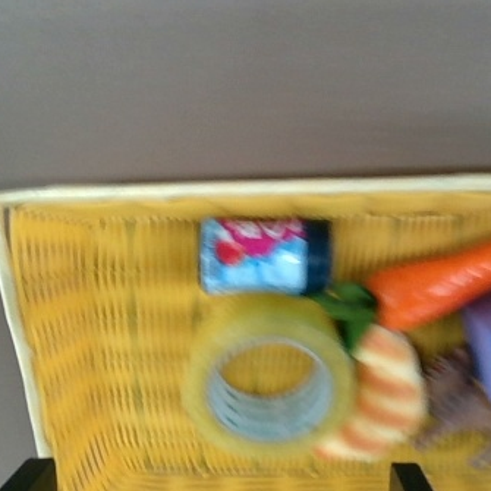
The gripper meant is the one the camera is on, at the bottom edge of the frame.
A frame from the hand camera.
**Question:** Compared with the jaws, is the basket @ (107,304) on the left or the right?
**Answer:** Left, judging by the image.

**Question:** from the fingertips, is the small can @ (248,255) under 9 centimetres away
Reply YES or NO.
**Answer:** NO

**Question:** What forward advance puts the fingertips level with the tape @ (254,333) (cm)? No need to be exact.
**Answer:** That'd be 19 centimetres.

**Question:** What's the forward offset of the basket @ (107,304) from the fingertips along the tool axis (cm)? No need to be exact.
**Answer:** 24 centimetres in the pointing direction.

